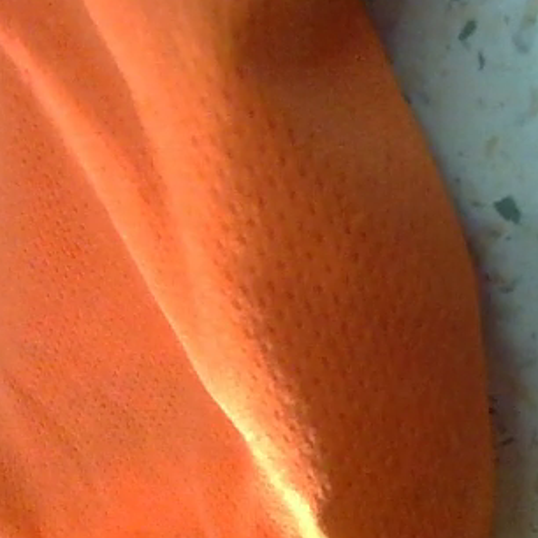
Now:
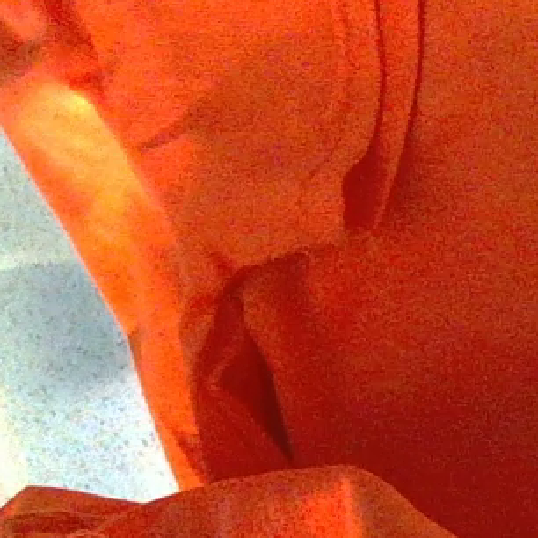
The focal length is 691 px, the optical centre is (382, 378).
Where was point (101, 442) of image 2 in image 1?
out of view
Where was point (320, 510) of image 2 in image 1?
moved
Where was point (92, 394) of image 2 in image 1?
out of view
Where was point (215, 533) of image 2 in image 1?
moved
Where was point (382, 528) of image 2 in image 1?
moved
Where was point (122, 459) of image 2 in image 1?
out of view
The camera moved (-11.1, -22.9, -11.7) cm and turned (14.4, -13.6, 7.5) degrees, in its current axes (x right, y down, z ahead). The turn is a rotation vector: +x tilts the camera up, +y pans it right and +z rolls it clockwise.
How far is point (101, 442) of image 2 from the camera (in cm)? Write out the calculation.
In image 1: out of view, so can't triangulate
Depth ≈ 31.4 cm
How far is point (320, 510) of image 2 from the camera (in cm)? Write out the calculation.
In image 1: it moved, so can't triangulate
Depth ≈ 11.0 cm
